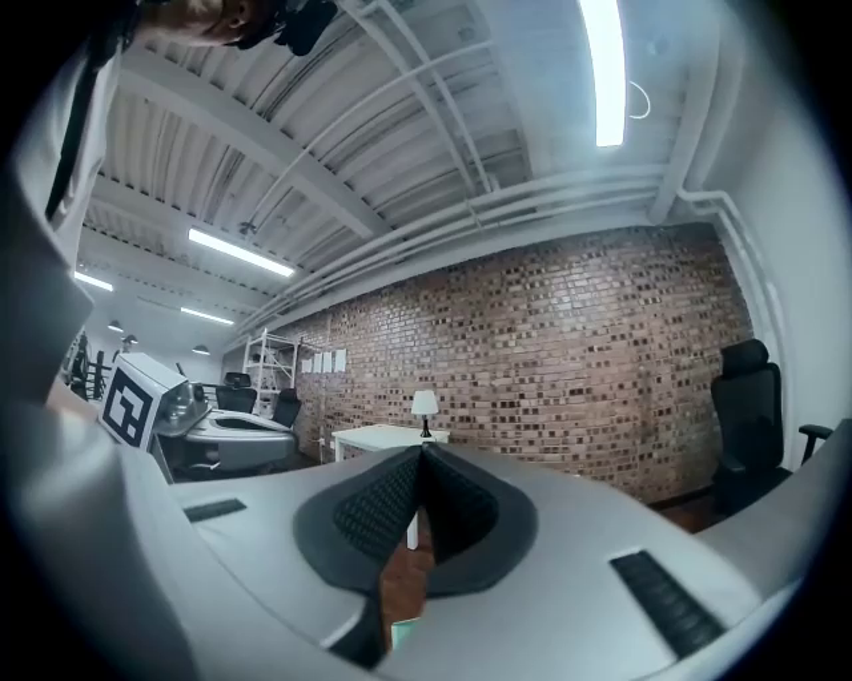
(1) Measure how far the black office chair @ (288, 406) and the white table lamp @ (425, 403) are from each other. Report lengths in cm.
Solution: 173.7 cm
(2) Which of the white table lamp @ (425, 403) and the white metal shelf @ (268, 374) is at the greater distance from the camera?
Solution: the white metal shelf
